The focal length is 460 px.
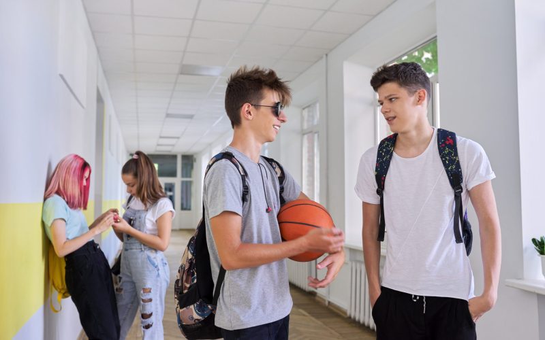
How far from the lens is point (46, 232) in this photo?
2.76m

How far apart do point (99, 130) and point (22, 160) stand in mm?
4786

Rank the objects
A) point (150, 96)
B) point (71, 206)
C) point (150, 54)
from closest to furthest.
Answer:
point (71, 206) < point (150, 54) < point (150, 96)

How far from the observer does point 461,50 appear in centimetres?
354

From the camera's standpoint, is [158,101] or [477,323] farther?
[158,101]

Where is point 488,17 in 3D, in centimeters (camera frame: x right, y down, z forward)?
(153, -109, 329)

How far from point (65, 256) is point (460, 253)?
218 centimetres

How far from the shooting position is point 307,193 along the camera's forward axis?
8211 mm

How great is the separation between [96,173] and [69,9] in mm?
3340

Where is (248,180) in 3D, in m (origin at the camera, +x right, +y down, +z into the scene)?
(-0.08, 0.04, 1.64)

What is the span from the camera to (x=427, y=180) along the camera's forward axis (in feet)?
6.40

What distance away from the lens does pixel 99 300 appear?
2.77m

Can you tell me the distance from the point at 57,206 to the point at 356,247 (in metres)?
3.36

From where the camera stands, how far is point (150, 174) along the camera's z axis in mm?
3438

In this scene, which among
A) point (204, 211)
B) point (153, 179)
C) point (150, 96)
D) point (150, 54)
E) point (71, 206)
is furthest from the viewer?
point (150, 96)

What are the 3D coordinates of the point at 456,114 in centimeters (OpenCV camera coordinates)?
(143, -43, 358)

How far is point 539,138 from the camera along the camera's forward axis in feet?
10.2

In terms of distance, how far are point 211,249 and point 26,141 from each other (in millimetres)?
1295

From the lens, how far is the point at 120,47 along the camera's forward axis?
19.3 feet

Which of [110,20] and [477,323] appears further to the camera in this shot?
[110,20]

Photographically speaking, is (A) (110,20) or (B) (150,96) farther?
(B) (150,96)

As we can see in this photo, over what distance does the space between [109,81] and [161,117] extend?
3521 millimetres

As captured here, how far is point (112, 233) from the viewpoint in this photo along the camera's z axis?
30.2 feet
